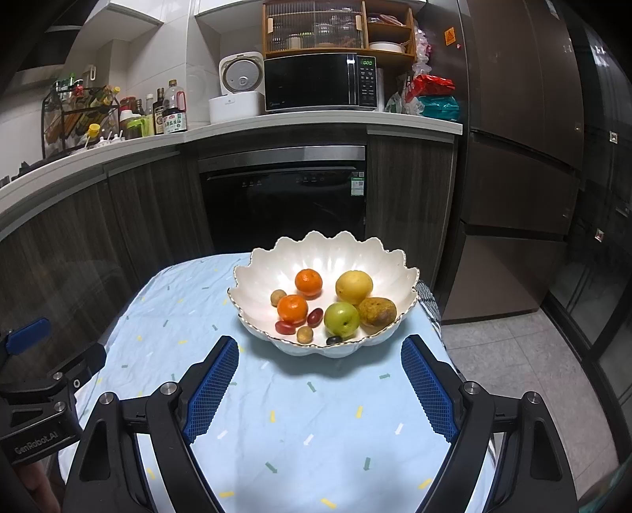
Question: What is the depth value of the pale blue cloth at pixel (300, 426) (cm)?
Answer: 22.6 cm.

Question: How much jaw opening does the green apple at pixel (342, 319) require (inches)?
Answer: 1.9 in.

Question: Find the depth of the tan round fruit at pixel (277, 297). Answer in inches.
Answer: 15.0 in.

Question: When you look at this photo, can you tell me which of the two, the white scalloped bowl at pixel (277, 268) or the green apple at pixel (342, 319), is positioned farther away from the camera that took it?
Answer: The white scalloped bowl.

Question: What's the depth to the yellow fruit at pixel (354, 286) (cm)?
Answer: 35.7 cm.

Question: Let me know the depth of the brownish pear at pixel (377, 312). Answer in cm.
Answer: 30.4 cm.

